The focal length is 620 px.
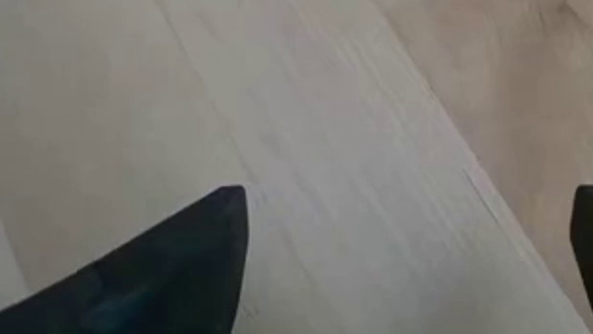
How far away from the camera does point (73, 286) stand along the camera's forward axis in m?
0.073

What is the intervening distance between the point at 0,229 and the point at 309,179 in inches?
2.43

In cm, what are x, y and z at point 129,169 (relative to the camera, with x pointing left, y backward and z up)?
(3.4, -13.2, 0.0)

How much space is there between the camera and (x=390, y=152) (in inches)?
5.45

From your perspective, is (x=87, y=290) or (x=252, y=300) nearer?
(x=87, y=290)

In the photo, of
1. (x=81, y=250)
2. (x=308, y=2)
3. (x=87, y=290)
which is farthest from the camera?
(x=308, y=2)

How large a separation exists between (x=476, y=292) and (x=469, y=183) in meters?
0.024

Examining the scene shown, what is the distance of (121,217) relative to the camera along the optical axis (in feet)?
0.424

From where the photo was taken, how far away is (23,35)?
138mm

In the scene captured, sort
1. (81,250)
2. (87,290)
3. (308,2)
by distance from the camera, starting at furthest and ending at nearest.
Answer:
(308,2), (81,250), (87,290)

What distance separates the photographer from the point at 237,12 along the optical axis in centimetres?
14.5

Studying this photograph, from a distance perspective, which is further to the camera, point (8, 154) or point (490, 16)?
point (490, 16)

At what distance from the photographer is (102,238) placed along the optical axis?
0.420 feet

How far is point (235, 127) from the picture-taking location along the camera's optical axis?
13.7 cm

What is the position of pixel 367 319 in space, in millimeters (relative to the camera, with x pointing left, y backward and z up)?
(-15, -128, -31)

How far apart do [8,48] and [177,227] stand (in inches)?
2.92

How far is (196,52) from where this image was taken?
14.1 centimetres

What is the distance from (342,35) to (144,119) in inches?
1.94

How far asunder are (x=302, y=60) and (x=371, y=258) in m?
0.048

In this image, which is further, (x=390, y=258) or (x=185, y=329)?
(x=390, y=258)

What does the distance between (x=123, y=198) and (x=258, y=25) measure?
4.9 cm

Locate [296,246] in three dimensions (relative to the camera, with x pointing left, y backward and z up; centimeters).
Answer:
(0.0, -13.1, -1.6)

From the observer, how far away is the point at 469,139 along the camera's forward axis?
14.1cm
